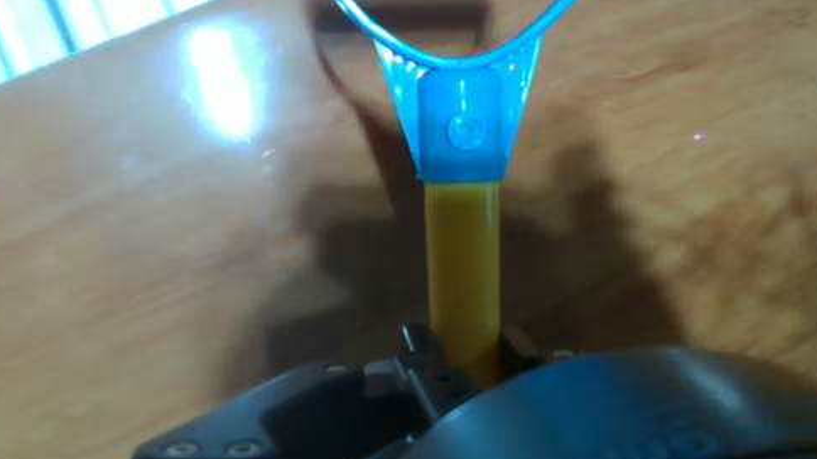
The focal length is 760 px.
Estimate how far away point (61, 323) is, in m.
0.337
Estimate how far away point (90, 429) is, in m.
0.341
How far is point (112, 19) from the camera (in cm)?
33.5
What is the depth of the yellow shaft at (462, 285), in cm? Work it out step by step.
Actual size ≈ 1.4 cm
Edge pixels: (429, 285), (498, 285)
Size in the image = 498 - 429 = 69 px
Distance from the camera = focal length * actual size / size in the image = 760 * 1.4 / 69 = 15.4 cm
